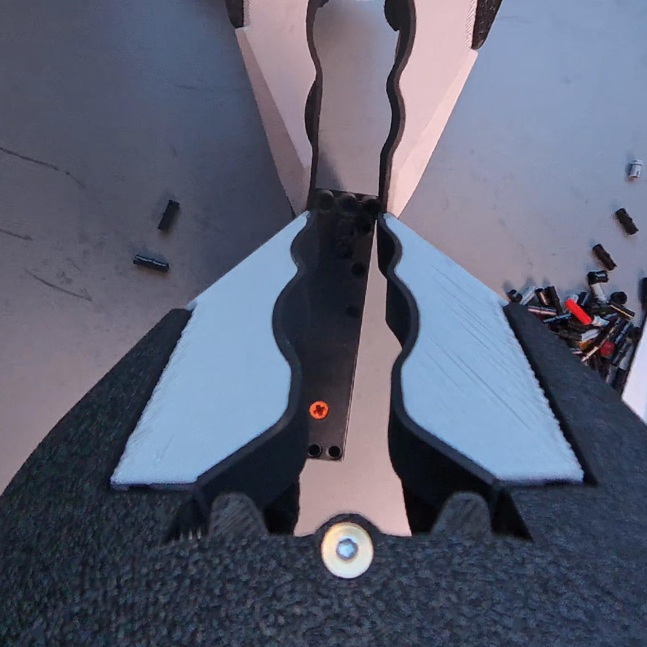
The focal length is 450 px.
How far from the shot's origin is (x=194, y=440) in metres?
0.073

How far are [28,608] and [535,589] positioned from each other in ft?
0.185

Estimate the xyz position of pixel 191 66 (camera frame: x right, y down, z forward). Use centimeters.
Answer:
(-6.9, -13.8, 22.5)

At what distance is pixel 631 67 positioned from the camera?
9.37 inches

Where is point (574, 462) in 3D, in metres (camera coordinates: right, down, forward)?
(0.037, 0.020, 0.067)

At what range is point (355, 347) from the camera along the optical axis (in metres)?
0.172

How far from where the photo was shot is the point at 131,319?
0.231m

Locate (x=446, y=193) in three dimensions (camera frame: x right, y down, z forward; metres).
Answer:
(0.069, -0.074, 0.237)

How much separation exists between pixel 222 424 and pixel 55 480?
2.3 cm

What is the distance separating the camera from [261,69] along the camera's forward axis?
0.128 meters

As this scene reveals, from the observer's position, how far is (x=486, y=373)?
0.080 meters

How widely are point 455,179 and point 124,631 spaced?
0.774 feet

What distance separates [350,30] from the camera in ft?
0.749

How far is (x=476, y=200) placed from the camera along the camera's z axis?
23.8 centimetres

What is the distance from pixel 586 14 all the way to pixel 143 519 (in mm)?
327

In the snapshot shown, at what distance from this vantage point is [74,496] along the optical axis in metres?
0.067
